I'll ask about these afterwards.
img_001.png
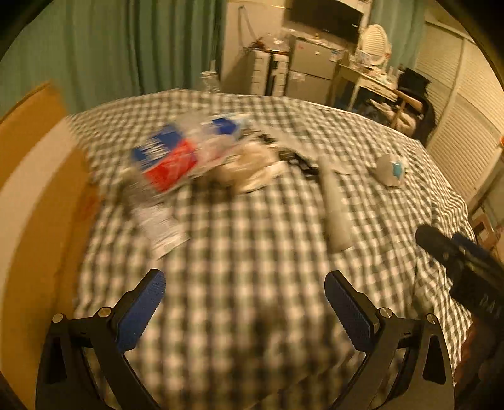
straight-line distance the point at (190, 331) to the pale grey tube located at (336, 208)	18.8 cm
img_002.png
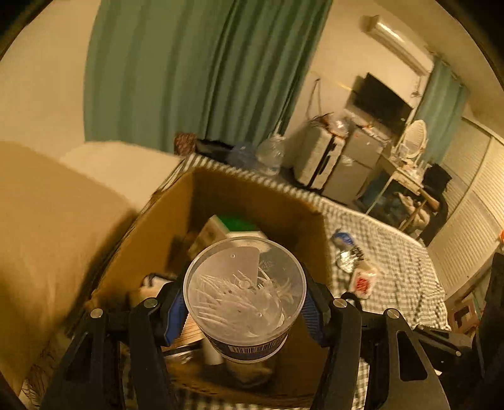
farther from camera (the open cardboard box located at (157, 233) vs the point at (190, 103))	the point at (190, 103)
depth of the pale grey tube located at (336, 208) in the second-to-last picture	20.1 cm
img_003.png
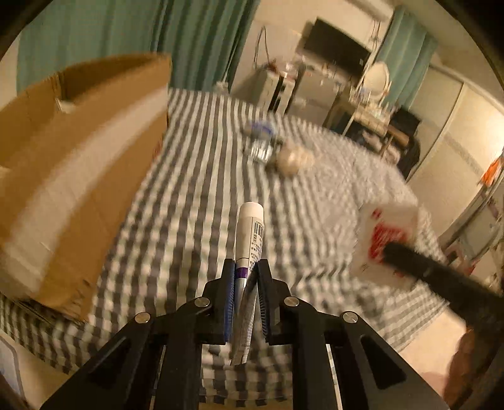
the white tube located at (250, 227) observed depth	14.1 cm
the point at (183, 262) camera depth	17.7 cm
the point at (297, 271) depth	20.5 cm
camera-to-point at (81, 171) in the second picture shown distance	36.7 cm
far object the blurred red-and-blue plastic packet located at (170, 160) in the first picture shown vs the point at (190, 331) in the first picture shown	the blurred red-and-blue plastic packet located at (170, 160) in the first picture shown
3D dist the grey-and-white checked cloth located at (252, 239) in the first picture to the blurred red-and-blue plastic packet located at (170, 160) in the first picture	10.0 cm
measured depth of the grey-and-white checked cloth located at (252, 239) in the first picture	16.8 cm
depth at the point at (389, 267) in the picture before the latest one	44.9 cm
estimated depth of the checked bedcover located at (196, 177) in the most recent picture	25.7 cm
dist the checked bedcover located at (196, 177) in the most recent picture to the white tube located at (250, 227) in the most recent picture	14.9 cm
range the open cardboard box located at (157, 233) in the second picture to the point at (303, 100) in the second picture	197.8 cm
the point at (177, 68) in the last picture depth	146.1 cm
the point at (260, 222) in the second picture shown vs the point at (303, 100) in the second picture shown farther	the point at (303, 100) in the second picture shown
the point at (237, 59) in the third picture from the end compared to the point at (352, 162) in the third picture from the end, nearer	the point at (352, 162) in the third picture from the end
